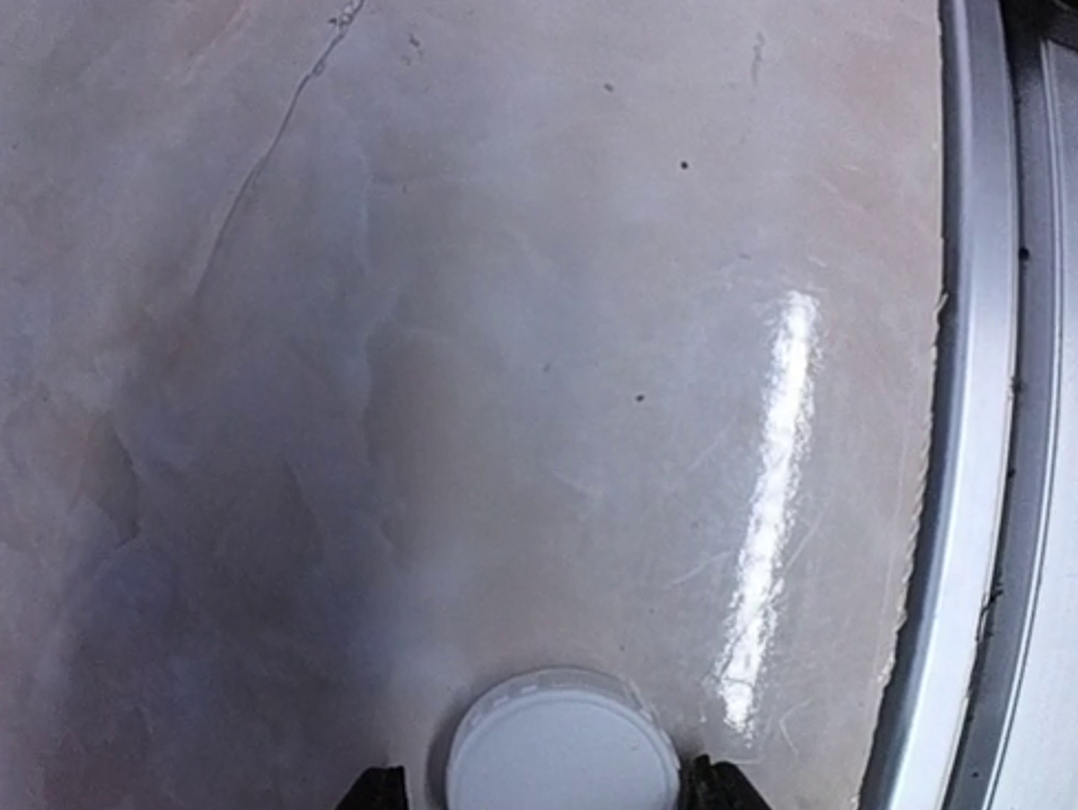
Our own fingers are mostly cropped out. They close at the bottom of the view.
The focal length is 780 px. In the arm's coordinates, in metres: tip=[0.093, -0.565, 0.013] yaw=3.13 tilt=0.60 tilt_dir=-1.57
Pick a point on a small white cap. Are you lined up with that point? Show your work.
Small white cap: at (564, 771)
Going straight down, the gripper lands at: (548, 799)
Gap right in the picture ≈ 0.002 m
Gap up in the picture ≈ 0.008 m
Picture right, in the arm's axes = (cos(yaw), sin(yaw)) = (cos(3.13), sin(3.13)) = (-1.000, 0.012)
Picture up, in the arm's axes = (-sin(yaw), cos(yaw)) = (-0.012, -1.000)
Move = gap right × picture right + gap up × picture up = 0.002 × (-1.000, 0.012) + 0.008 × (-0.012, -1.000) = (-0.002, -0.008) m
New position = tip + move = (0.093, -0.565) + (-0.002, -0.008) = (0.091, -0.573) m
Distance to move = √((-0.002)² + (-0.008)²) = 0.008 m
Lined up (within 0.02 m)? 0.008 < 0.02, so yes
